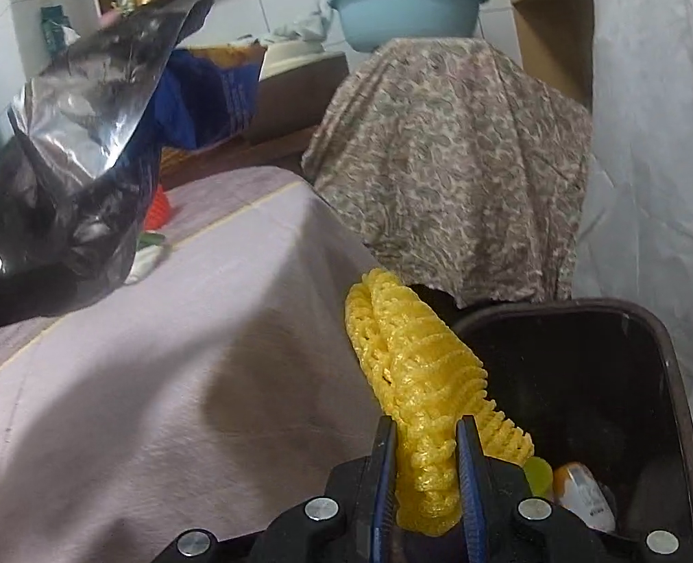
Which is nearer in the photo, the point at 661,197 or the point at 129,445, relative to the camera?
the point at 129,445

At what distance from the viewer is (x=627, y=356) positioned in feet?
1.08

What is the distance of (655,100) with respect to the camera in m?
0.32

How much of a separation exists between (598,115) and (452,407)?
0.53m

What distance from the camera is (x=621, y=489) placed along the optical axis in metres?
0.37

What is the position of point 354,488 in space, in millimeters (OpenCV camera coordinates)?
(0, 45, 85)

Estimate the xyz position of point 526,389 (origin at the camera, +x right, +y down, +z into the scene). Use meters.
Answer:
(0.195, 0.117, 0.420)

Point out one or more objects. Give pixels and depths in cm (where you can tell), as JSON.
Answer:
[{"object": "yellow foam net", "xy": [419, 360]}, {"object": "dark trash bin", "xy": [613, 393], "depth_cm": 36.3}, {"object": "patterned cloth", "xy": [460, 154], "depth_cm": 72.9}]

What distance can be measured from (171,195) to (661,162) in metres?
0.66

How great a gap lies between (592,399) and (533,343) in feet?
0.33

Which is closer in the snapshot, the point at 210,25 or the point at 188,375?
the point at 188,375

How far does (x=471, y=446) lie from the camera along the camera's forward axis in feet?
0.32

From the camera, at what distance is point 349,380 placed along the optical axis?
26.4 centimetres

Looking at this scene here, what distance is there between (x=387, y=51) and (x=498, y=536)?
2.583 ft

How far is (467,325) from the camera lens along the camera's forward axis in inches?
15.42

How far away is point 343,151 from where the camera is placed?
78.7cm

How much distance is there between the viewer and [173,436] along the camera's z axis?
15.1 cm

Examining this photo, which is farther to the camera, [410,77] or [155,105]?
[410,77]
